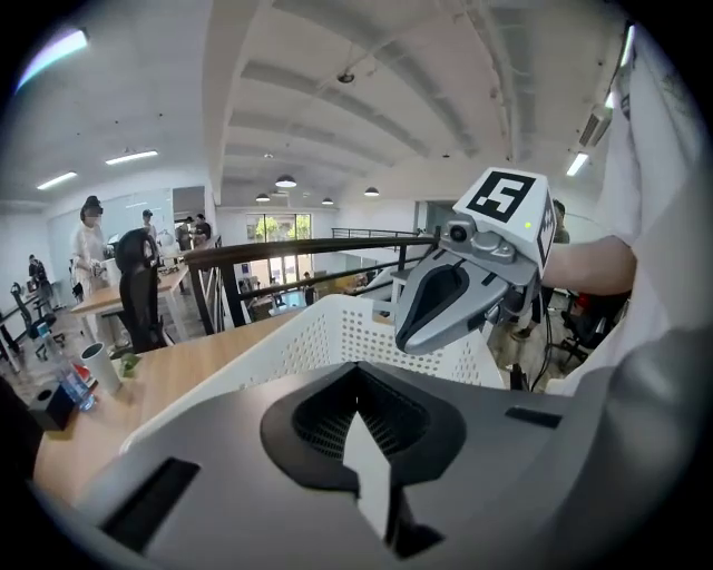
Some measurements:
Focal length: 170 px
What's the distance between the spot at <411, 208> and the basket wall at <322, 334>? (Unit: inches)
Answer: Approx. 254.0 inches
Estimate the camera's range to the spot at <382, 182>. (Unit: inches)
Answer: Approx. 232.3 inches
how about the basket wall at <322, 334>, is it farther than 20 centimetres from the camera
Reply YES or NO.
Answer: YES
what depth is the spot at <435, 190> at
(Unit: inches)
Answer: Approx. 196.1 inches
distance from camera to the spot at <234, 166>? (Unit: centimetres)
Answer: Approx. 403.4 centimetres
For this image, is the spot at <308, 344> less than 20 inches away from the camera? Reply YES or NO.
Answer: YES
